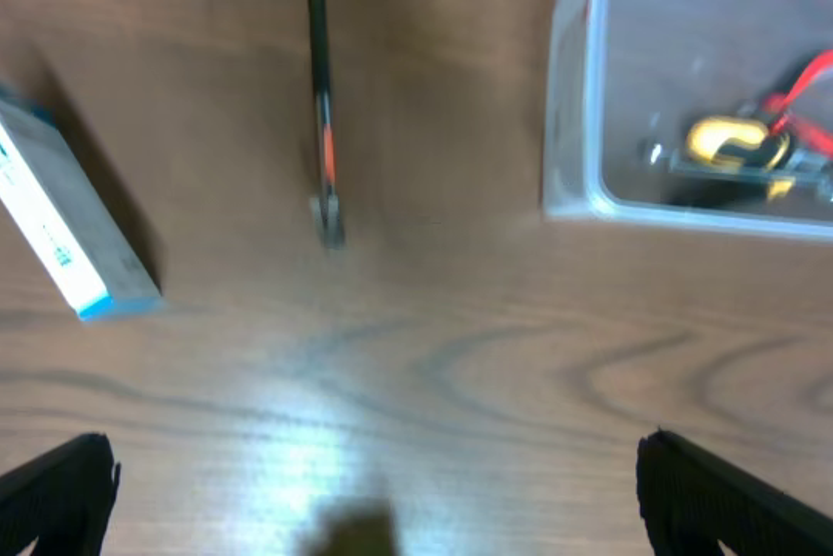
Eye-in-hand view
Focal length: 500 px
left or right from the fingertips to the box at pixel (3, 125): Left.
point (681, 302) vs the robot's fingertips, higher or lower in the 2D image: Higher.
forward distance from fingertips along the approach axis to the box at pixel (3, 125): 20.2 cm.
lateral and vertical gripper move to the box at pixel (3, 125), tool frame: 20.7 cm left, 2.9 cm up.
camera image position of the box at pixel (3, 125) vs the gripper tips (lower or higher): Higher.
